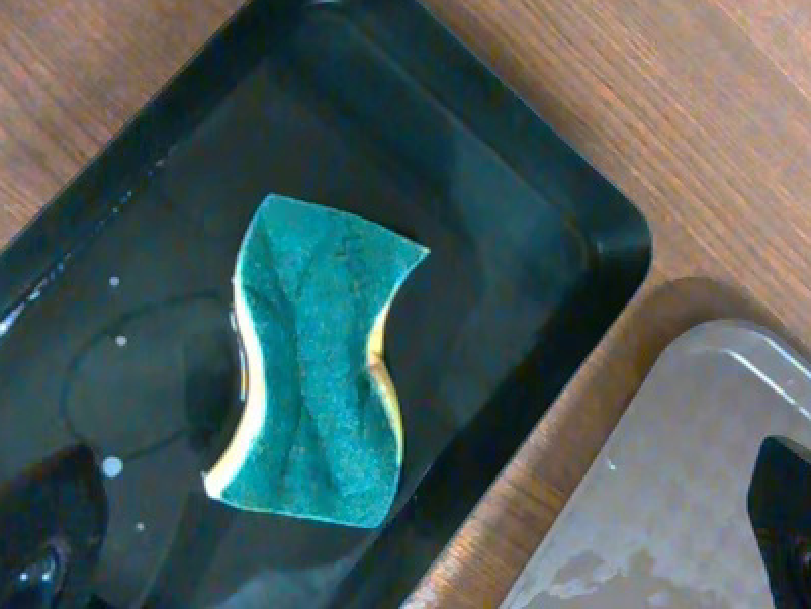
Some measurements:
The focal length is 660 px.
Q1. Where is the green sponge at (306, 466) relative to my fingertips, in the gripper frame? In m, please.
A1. Go 0.045m left, 0.103m down and 0.107m forward.

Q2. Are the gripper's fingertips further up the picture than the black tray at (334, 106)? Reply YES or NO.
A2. NO.

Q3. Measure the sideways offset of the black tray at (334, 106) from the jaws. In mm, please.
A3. Should be 43mm left.

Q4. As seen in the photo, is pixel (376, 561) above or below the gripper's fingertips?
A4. In the photo, pixel (376, 561) is below the gripper's fingertips.

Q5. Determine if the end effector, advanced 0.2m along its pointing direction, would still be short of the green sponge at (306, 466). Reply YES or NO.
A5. NO.

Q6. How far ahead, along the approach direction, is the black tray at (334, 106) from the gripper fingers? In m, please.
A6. Around 0.214m forward.

